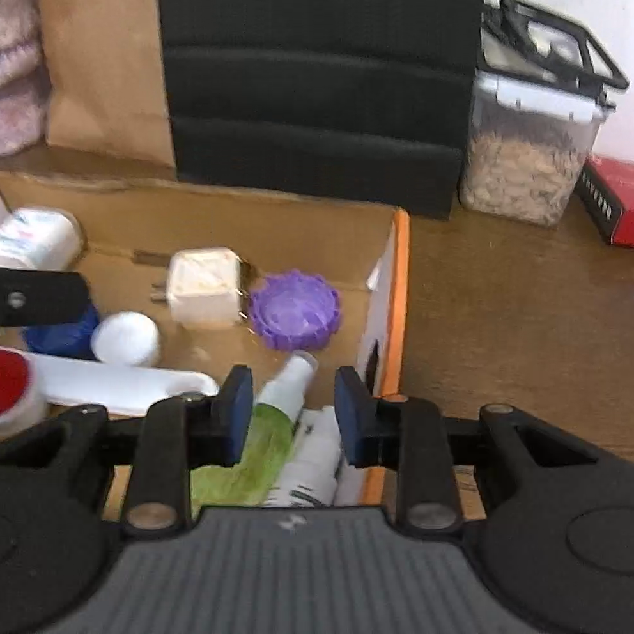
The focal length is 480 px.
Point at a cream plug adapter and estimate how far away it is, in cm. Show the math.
Pixel: (207, 286)
Opposite edges: (202, 249), (206, 329)
Span in pixels = sqrt((206 - 202)**2 + (329 - 249)**2) = 80 px
Physical span ~ 5.1 cm
Depth = focal length * physical span / span in pixels = 480 * 5.1 / 80 = 30.6 cm
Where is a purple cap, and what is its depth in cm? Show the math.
Pixel: (293, 309)
Opposite edges: (247, 313), (340, 308)
Span in pixels = sqrt((340 - 247)**2 + (313 - 308)**2) = 93 px
Physical span ~ 5.6 cm
Depth = focal length * physical span / span in pixels = 480 * 5.6 / 93 = 28.9 cm
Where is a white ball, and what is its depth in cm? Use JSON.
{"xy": [127, 337], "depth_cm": 27.3}
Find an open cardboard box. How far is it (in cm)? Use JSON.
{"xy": [229, 213], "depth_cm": 30.6}
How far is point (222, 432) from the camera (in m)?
0.09
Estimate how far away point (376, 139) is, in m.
0.36
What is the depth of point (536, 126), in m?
0.32
